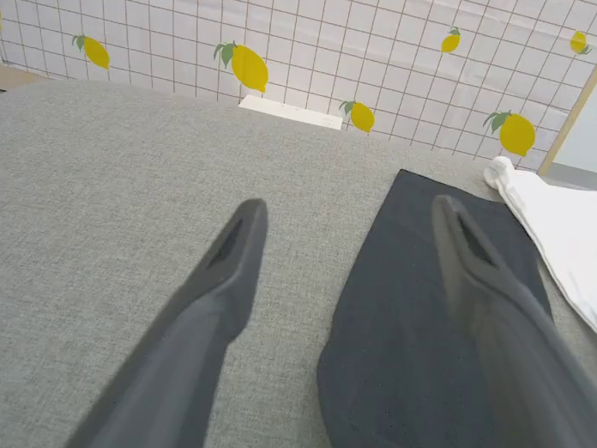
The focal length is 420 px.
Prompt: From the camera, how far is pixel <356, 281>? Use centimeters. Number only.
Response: 23.7

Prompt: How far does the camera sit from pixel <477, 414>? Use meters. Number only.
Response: 0.191

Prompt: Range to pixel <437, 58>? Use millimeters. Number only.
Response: 758

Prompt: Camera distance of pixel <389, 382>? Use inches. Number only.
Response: 7.7

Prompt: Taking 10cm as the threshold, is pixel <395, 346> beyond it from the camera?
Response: yes

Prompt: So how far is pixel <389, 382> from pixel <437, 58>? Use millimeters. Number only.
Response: 715

